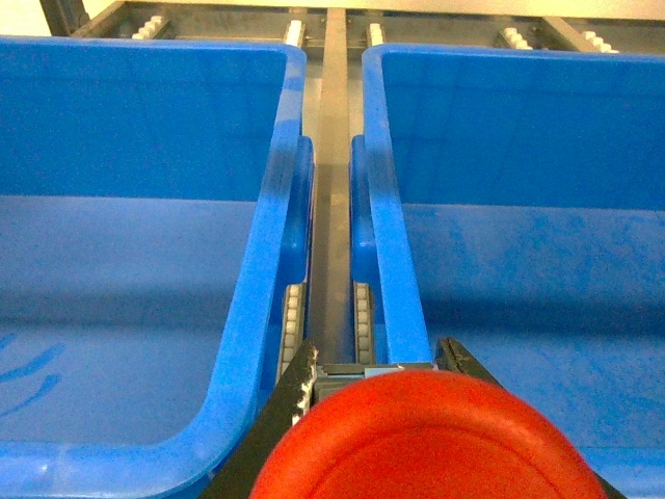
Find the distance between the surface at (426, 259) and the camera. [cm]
39.0
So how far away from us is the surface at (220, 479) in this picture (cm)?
6.4
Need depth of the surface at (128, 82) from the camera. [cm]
33.6
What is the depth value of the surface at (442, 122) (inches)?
14.3
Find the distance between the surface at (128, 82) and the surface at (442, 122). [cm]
25.9
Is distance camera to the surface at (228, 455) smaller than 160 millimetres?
yes
